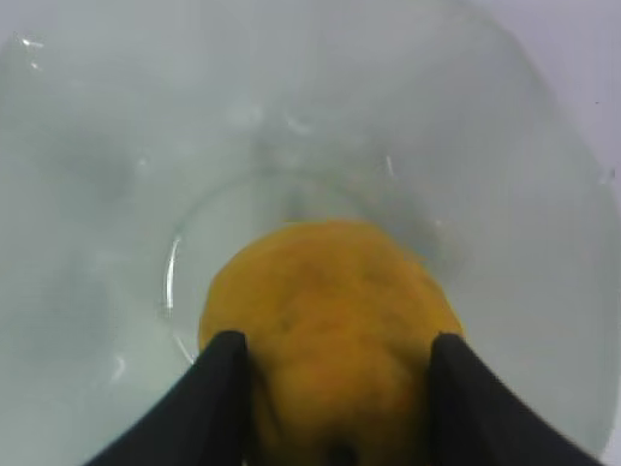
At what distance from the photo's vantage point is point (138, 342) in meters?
0.23

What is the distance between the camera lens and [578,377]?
0.25 metres

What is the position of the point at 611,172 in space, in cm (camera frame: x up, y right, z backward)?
(2.7, 13.4, -26.0)

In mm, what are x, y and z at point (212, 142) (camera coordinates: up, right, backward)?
(35, -38, -227)

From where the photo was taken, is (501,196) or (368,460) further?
(501,196)

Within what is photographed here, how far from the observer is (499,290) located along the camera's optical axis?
0.24 meters

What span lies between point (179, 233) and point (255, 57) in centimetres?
7.3

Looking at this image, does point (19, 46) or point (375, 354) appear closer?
point (375, 354)

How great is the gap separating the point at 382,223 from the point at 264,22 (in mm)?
91

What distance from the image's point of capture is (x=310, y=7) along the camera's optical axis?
0.728ft

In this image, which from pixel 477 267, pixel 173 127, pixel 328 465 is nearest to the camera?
pixel 328 465

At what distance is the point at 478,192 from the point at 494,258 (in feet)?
0.09

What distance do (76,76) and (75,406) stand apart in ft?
0.40

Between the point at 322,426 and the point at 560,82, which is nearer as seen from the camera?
the point at 322,426

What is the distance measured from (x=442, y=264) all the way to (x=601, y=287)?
0.07m

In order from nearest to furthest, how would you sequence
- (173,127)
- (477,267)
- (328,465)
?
(328,465) < (173,127) < (477,267)

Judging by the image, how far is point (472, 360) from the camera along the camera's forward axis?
4.09 inches

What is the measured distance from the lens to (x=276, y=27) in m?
0.22

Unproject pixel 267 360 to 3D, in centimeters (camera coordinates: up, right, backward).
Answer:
(-2.4, -0.8, -11.1)

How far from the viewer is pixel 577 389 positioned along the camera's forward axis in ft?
0.83

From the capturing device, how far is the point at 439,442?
106mm

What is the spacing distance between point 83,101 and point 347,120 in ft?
0.33

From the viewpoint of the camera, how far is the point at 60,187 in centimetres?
21.9
